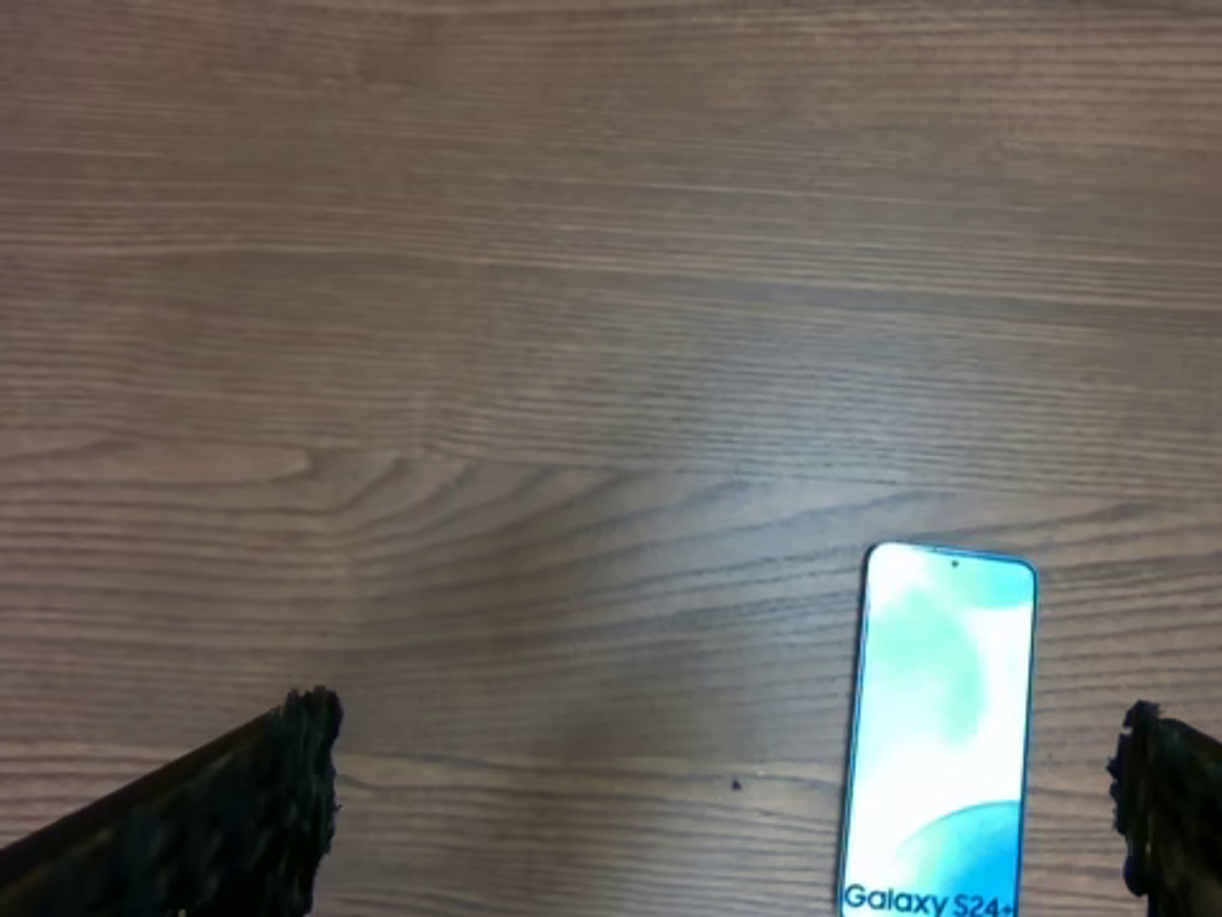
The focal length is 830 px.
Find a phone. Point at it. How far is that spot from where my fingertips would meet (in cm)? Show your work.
Where the fingertips would meet: at (727, 753), depth ≈ 9.5 cm
Phone: at (933, 818), depth ≈ 34.0 cm
Forward = object depth - fingertip depth = 34.0 - 9.5 = 24.5 cm
Right of the fingertips ≈ 8.2 cm
Down from the fingertips ≈ 11.4 cm
Distance = √(forward² + right² + down²) = √(24.5² + 8.2² + 11.4²) = 28.2 cm
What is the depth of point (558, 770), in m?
0.337
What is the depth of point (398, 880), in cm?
32.6
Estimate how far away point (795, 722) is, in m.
0.349
